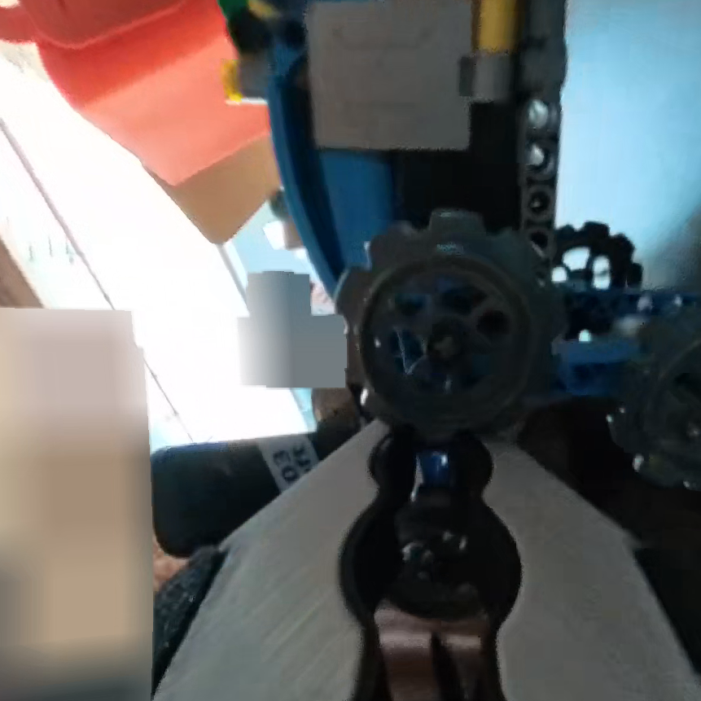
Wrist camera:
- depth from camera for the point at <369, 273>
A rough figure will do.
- That's 12 cm.
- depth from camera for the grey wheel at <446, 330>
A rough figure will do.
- That's 12 cm.
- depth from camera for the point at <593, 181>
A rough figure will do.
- That's 25 cm.
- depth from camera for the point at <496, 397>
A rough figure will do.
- That's 12 cm.
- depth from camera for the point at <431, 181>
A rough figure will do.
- That's 14 cm.
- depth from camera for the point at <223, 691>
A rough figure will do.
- That's 7 cm.
